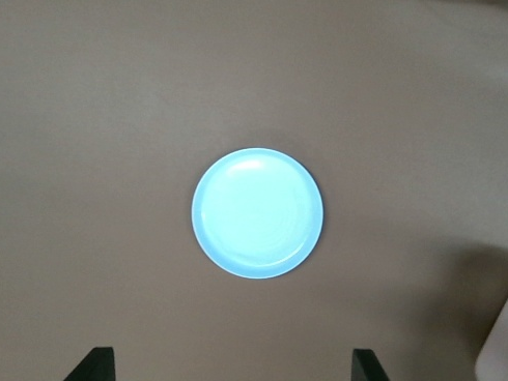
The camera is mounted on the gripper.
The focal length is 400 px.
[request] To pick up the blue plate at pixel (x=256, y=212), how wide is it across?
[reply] 186 millimeters.
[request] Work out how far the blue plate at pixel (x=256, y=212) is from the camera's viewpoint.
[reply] 579 millimeters.
